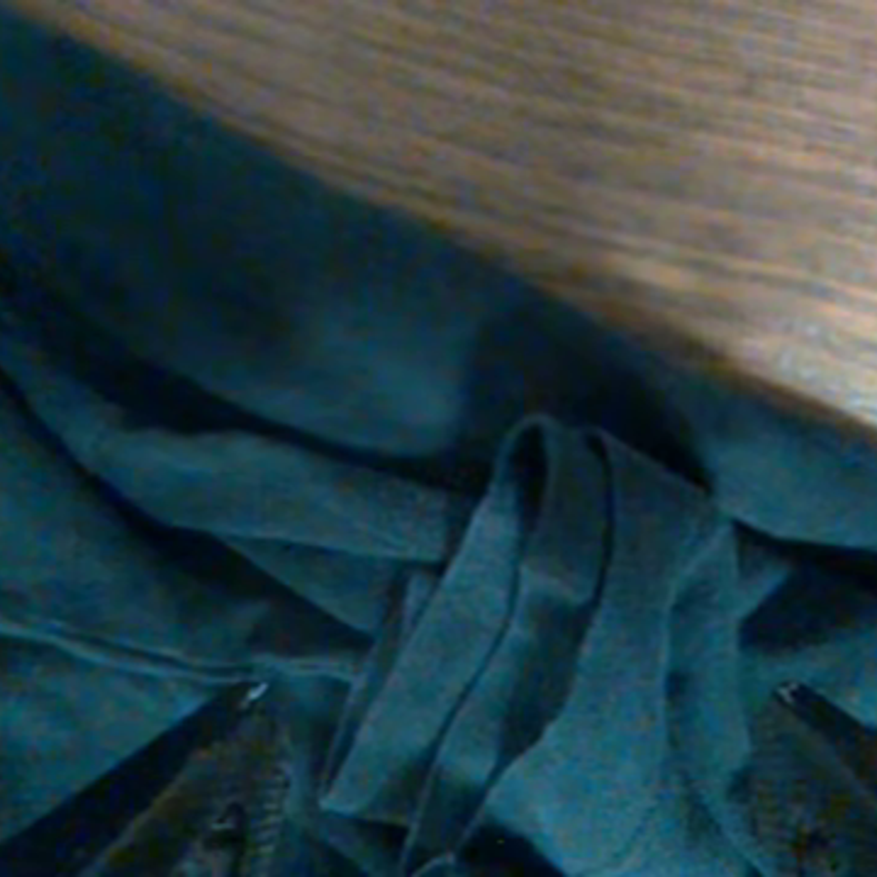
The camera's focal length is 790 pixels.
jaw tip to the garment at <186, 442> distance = 79 millimetres
